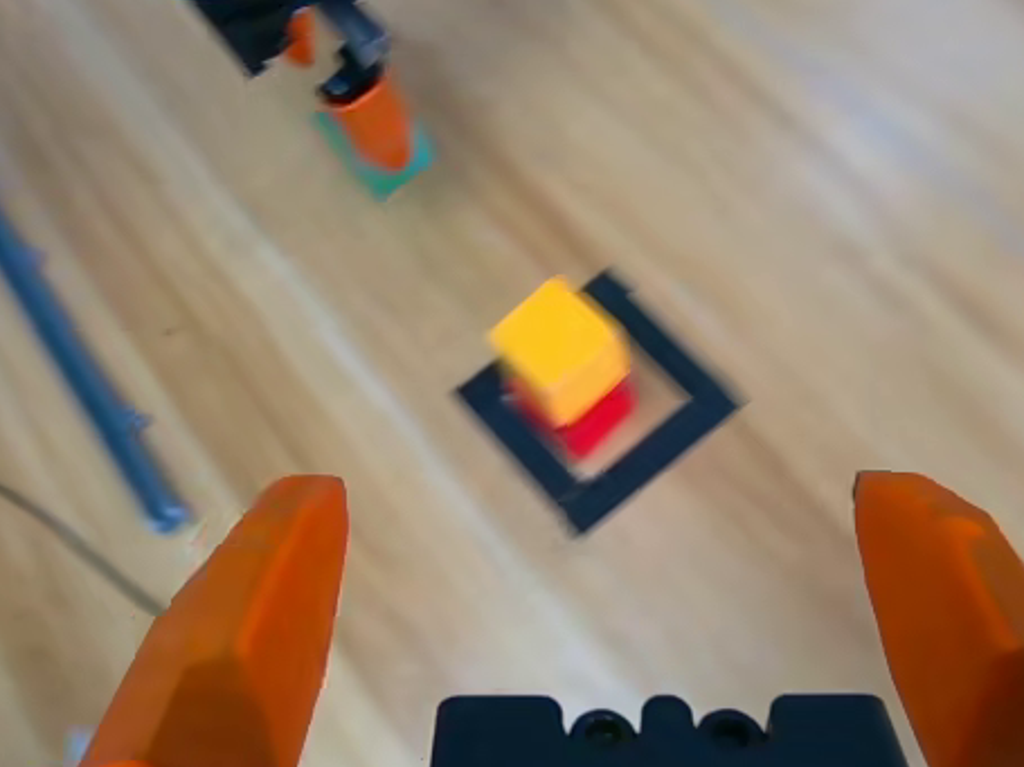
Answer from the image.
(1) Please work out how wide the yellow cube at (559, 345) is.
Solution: 4.4 cm
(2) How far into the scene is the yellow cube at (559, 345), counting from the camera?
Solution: 35.4 cm
